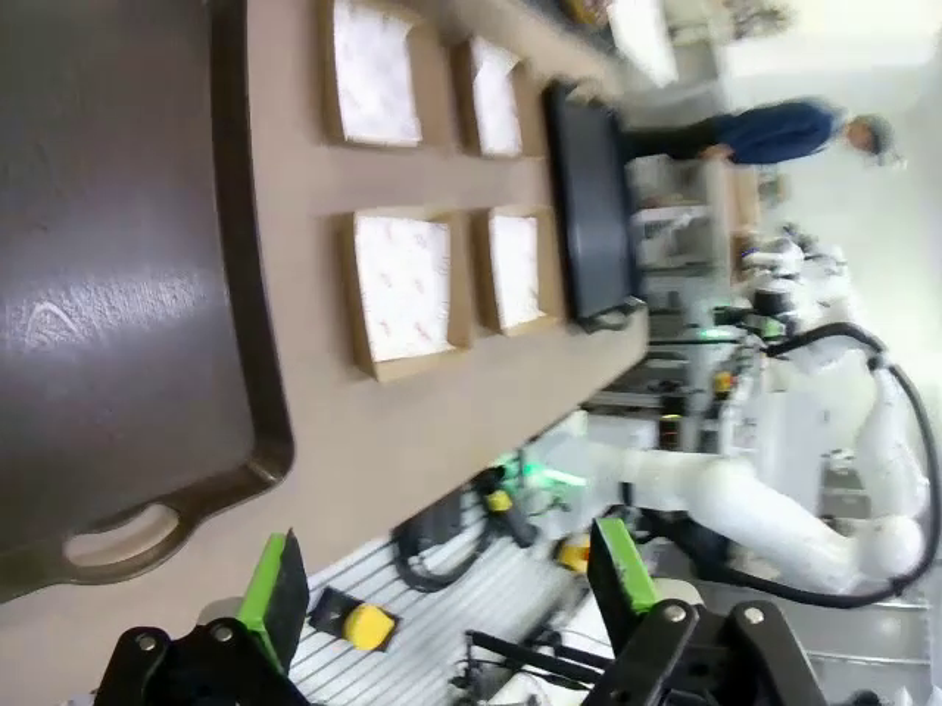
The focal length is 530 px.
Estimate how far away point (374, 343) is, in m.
0.471
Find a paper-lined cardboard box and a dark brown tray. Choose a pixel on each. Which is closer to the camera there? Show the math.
Paper-lined cardboard box: at (511, 268), depth ≈ 64.2 cm
Dark brown tray: at (142, 397), depth ≈ 30.5 cm
Depths: 30.5 < 64.2
Closer: dark brown tray
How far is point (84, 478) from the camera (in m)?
0.271
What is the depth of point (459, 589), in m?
0.818
